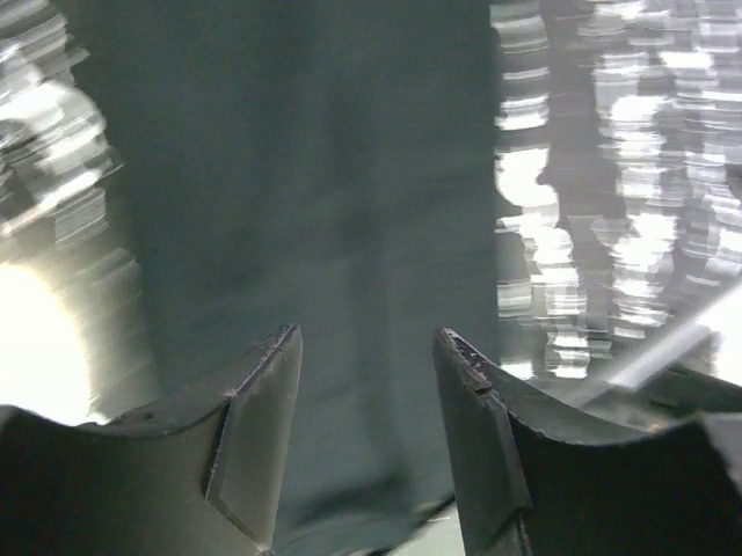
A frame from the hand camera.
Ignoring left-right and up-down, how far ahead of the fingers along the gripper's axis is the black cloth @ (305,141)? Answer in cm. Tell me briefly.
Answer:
The black cloth is 14 cm ahead.
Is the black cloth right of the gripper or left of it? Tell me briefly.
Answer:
Going by the photo, left.
